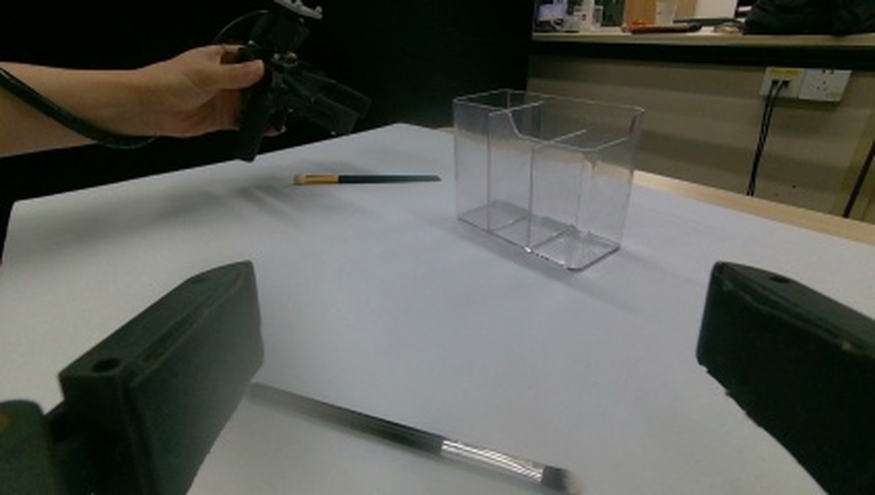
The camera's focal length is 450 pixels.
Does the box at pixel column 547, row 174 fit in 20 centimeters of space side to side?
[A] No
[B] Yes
B
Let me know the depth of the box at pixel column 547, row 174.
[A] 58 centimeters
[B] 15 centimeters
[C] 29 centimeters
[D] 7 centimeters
C
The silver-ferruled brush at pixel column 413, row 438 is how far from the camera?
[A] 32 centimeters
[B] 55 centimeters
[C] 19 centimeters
C
